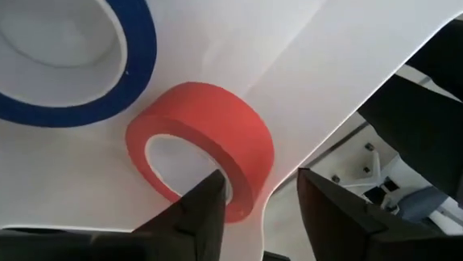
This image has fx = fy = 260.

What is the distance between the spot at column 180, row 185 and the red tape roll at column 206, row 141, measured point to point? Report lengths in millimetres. 40 mm
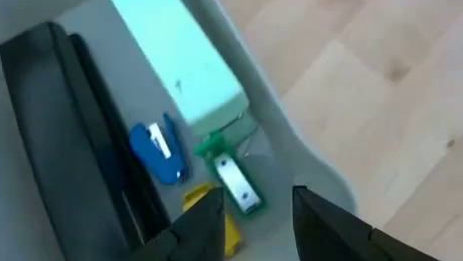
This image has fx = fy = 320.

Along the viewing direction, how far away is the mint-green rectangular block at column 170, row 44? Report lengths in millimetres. 136 mm
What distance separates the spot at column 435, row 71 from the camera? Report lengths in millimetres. 190 mm
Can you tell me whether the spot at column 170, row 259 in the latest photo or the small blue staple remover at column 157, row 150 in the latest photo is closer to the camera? The spot at column 170, row 259 in the latest photo
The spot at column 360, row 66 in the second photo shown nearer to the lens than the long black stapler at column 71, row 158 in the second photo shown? No
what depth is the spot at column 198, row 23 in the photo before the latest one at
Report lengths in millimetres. 119 mm
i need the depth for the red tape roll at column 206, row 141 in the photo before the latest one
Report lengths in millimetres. 90 mm
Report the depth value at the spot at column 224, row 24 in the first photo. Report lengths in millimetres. 124 mm
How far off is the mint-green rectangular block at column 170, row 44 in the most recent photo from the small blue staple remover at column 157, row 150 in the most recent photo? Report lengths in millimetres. 63 mm
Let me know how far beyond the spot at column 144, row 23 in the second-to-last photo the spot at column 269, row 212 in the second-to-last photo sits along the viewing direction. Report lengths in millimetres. 2128 mm
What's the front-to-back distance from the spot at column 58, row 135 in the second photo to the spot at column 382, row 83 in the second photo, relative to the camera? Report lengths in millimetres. 50 mm
